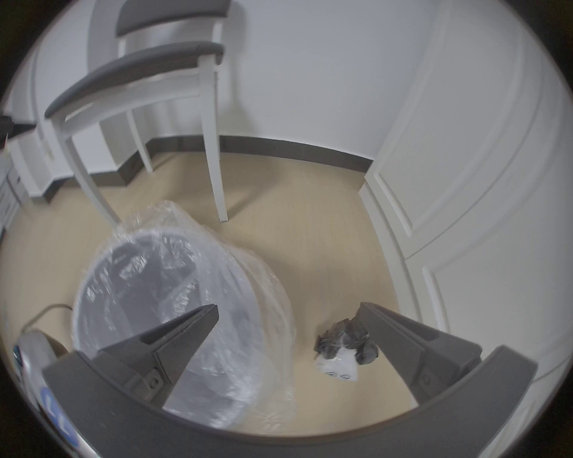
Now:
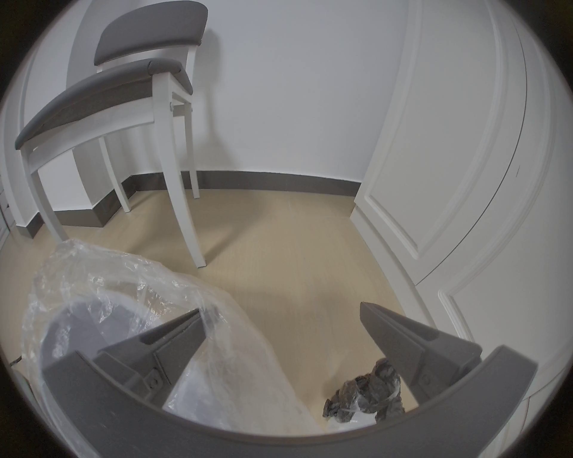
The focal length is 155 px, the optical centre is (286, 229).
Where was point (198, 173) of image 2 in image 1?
[220, 137]
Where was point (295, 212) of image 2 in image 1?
[309, 181]
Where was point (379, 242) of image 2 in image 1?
[381, 218]
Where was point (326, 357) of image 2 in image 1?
[322, 304]
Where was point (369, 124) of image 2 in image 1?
[389, 106]
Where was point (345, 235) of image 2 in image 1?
[351, 207]
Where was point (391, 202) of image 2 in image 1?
[396, 183]
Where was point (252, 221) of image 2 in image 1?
[269, 186]
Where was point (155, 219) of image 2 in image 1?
[178, 179]
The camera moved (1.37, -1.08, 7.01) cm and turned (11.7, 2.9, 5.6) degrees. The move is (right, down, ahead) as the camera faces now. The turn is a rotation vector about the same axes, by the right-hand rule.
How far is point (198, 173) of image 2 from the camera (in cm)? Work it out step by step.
In image 1: (220, 137)
Lens distortion: too large to triangulate
Depth ~ 62.3 cm
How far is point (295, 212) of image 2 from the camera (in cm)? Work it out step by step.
In image 1: (309, 181)
Lens distortion: small
Corrected for the turn = (309, 181) rotated by (-11.7, -2.9, -5.6) degrees = (297, 213)
Disparity in x = 297 - 295 = 2 px, too small to triangulate
Depth ~ 63.9 cm
